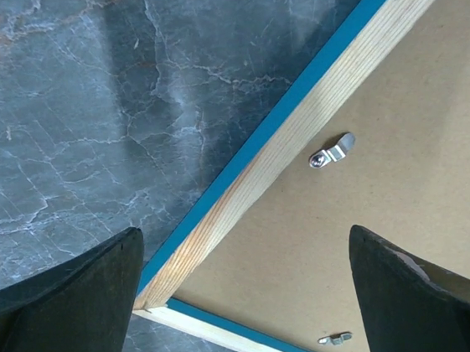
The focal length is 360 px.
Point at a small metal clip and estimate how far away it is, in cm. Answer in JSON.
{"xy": [328, 155], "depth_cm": 17.0}
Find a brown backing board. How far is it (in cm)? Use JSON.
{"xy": [467, 175], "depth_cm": 17.8}
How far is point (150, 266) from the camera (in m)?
0.193
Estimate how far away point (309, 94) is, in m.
0.145
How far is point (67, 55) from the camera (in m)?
0.142
